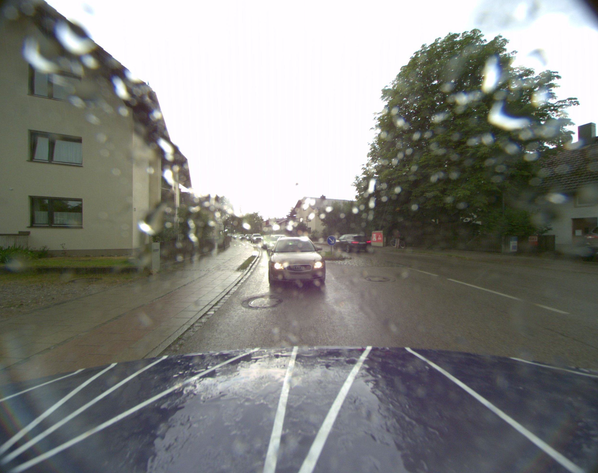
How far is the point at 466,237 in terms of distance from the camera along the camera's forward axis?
1436 cm

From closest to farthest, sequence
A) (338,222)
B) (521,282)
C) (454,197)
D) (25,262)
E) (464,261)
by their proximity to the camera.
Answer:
(521,282)
(25,262)
(464,261)
(454,197)
(338,222)

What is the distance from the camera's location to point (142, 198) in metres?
13.0

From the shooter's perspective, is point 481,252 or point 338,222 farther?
point 338,222

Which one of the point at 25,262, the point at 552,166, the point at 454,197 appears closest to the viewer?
the point at 25,262

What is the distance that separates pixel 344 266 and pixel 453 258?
6.41 m

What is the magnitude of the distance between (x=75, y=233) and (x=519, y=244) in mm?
23061

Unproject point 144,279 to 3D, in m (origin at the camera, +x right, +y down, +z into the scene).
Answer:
(-5.29, 1.47, 7.38)

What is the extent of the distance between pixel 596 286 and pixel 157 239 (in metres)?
18.0

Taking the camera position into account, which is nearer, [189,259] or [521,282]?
[521,282]

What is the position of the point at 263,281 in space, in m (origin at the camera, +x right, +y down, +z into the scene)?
(-1.25, 1.60, 7.73)

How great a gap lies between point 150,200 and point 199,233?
3.94m

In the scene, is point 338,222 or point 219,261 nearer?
point 219,261

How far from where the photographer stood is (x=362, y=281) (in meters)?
7.32

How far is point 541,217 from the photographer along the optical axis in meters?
14.3

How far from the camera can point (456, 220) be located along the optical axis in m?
16.7

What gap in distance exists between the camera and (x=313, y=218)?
48.4m

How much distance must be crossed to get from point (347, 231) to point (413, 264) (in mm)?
17999

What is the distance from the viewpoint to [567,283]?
6.33 meters

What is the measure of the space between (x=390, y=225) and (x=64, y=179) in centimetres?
2204

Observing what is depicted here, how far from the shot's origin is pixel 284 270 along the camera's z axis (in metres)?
5.89

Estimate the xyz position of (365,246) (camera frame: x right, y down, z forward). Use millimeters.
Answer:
(4688, 700, 15468)

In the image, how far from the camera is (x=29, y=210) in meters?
9.57
